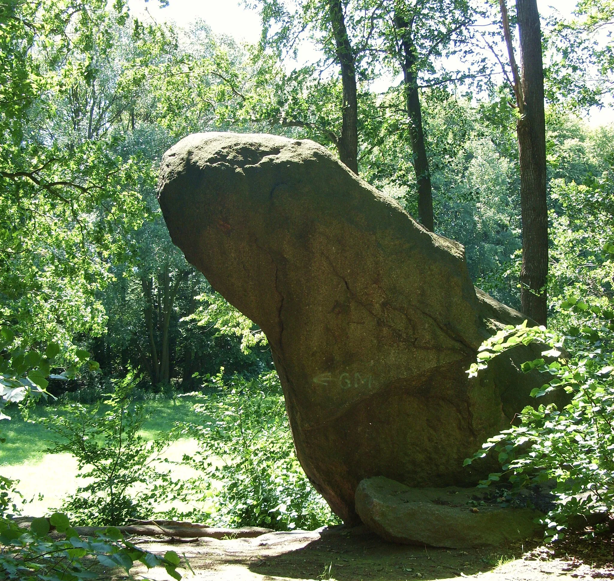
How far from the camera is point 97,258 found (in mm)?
10461

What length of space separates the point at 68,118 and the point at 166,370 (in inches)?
437

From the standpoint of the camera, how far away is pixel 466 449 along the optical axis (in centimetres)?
478

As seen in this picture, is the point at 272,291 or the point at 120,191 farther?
the point at 120,191

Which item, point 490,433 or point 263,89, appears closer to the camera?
point 490,433

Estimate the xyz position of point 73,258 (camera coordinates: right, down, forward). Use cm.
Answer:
(-371, -51, 894)

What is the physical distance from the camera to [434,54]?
1058 centimetres

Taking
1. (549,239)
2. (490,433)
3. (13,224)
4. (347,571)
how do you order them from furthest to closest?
(549,239), (13,224), (490,433), (347,571)

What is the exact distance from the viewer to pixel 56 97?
30.1ft

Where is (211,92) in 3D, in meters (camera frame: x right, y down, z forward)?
(-2.00, -4.14, 11.76)

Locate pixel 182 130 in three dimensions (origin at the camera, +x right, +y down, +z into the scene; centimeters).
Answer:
(-277, -354, 1249)

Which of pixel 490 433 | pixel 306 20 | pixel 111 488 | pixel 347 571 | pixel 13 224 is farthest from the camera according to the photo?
pixel 306 20

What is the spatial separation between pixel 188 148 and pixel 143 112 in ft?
77.5

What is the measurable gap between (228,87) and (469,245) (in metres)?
20.6

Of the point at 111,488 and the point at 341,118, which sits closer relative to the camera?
the point at 111,488

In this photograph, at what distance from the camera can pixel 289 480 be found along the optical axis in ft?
22.1

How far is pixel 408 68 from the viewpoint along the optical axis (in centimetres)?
1086

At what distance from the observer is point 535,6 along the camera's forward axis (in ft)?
25.2

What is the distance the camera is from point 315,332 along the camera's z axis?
4848 mm

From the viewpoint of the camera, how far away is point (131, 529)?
17.5 ft

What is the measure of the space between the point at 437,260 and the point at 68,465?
36.6ft

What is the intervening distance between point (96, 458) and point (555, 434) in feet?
17.0

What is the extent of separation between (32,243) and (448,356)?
24.4 feet
